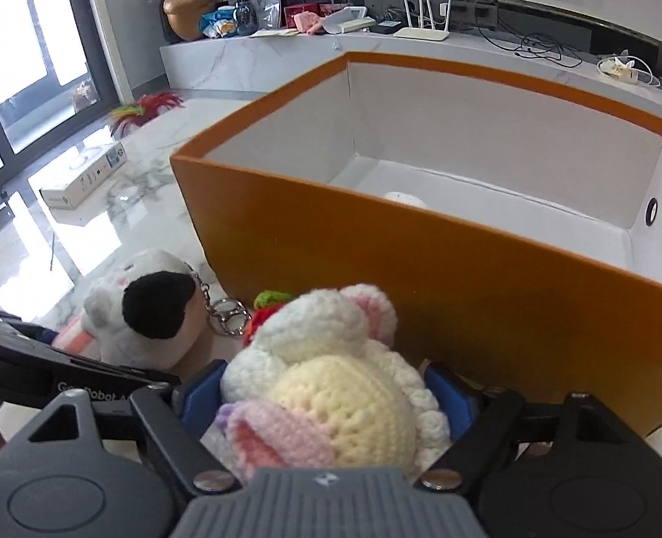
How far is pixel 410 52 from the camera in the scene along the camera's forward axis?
1.243 m

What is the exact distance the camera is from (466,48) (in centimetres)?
111.4

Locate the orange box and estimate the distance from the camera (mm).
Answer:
(438, 279), 151 mm

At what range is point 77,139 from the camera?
1.943 m

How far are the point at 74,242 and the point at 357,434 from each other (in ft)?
1.312

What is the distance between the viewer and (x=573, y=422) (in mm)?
70

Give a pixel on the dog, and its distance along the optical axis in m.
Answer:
(139, 320), 0.175 m

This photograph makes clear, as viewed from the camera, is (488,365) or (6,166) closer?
(488,365)

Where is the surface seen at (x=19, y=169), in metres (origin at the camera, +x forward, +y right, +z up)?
(1.738, -1.890, 0.619)

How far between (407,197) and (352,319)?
0.195m

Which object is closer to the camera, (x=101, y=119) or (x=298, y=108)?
(x=298, y=108)

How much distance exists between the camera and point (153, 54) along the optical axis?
206.8 centimetres

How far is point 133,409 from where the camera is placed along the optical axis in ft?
0.261

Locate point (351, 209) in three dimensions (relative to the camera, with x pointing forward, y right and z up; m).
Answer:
(0.152, 0.008, 0.023)

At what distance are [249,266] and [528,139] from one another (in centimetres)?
24.5

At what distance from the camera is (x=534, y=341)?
144 millimetres

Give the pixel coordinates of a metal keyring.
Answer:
[226,313]

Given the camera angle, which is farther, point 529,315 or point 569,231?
point 569,231

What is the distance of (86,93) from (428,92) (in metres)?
2.699

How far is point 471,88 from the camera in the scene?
0.920 feet
